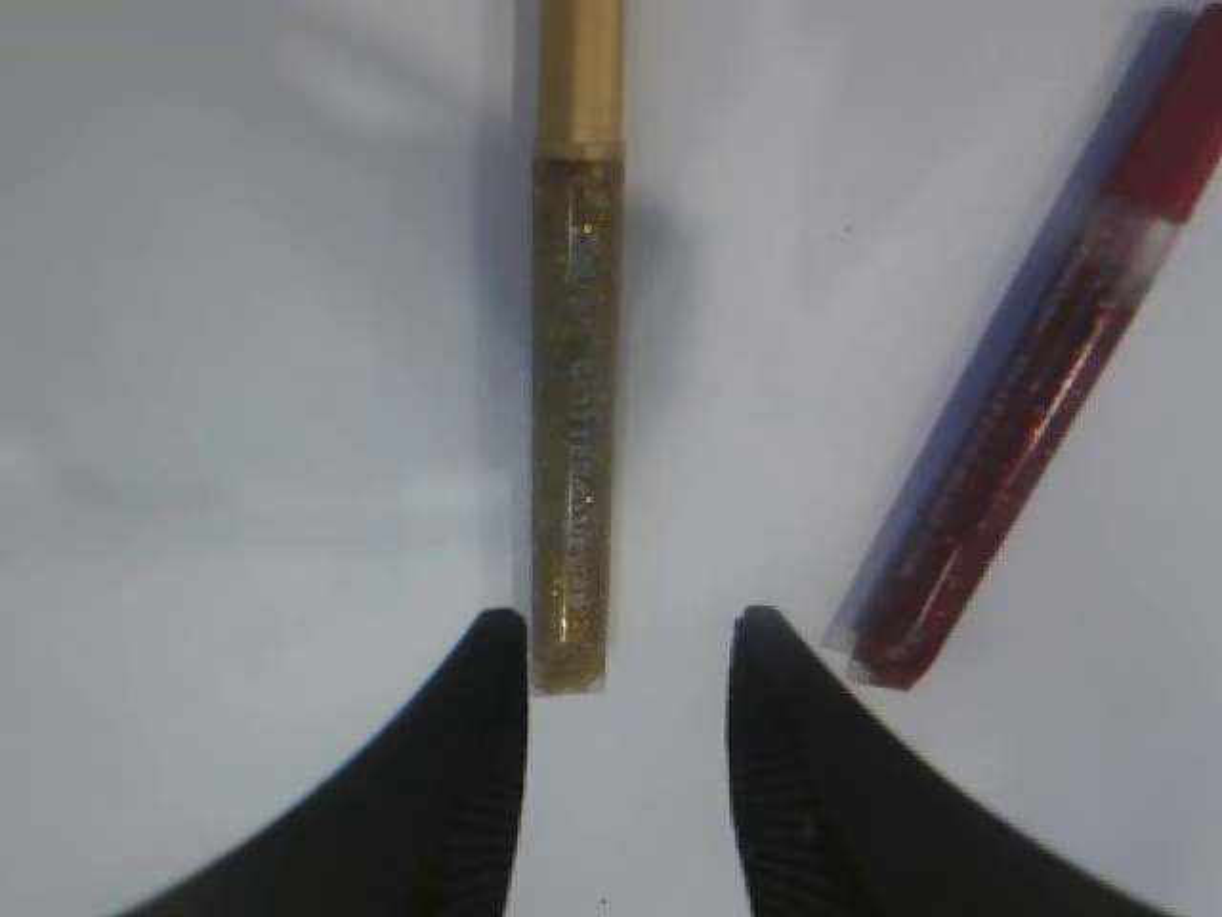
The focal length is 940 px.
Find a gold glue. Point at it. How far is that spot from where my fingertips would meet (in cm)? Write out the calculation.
Where the fingertips would meet: at (629, 674), depth ~ 12.0 cm
Gold glue: at (575, 438), depth ~ 15.4 cm
Forward = object depth - fingertip depth = 15.4 - 12.0 = 3.4 cm
Right of the fingertips ~ -0.8 cm
Down from the fingertips ~ -3.0 cm
Distance = sqrt(forward**2 + right**2 + down**2) = sqrt(3.4**2 + (-0.8)**2 + (-3.0)**2) = 4.6 cm
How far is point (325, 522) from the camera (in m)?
0.167
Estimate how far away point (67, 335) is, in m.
0.151
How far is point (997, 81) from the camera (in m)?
0.150
